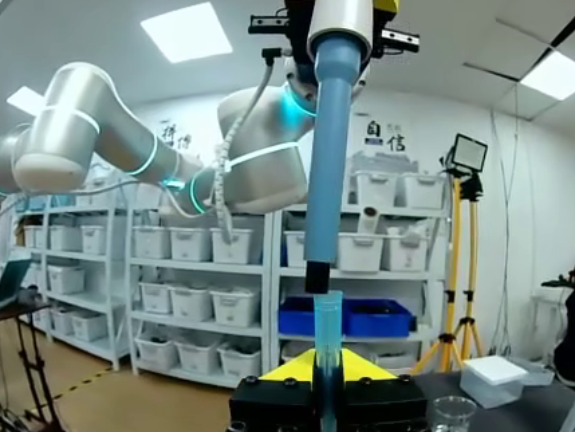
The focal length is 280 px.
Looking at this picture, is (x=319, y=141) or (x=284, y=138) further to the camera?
(x=284, y=138)

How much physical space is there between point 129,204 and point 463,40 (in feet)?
9.286

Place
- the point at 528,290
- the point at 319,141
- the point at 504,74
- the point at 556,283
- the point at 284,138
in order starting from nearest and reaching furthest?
the point at 319,141 → the point at 284,138 → the point at 556,283 → the point at 504,74 → the point at 528,290

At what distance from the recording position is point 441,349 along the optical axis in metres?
1.515

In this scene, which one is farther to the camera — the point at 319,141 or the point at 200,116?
the point at 200,116

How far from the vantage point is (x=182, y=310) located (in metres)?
1.855

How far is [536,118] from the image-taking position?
2069mm

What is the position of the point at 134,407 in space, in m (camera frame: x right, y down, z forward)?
(-1.088, 1.201, 1.364)

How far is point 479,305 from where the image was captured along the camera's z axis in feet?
6.529

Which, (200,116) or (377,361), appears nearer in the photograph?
(377,361)

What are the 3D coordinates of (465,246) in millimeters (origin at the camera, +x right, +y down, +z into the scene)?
(1502, 227, 2050)

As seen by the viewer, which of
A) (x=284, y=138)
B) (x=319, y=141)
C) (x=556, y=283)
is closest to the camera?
(x=319, y=141)

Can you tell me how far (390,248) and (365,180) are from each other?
0.483 m

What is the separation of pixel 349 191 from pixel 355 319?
0.862 m

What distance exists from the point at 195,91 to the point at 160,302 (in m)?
2.061

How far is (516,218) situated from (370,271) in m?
1.746

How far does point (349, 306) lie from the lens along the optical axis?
2046 millimetres

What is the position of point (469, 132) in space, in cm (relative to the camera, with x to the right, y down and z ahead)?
(171.0, -87.1, 224.2)

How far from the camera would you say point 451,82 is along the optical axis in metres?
2.045

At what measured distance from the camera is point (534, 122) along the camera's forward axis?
2145 millimetres

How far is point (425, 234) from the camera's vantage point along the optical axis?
162.1cm

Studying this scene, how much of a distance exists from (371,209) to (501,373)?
1284mm

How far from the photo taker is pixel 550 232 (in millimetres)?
1963
